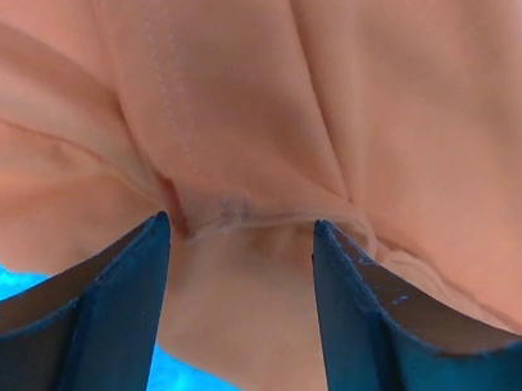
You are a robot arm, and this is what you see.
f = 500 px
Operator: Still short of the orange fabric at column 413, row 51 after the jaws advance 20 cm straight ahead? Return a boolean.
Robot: False
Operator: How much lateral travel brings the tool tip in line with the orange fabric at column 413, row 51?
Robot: 5.9 cm to the right
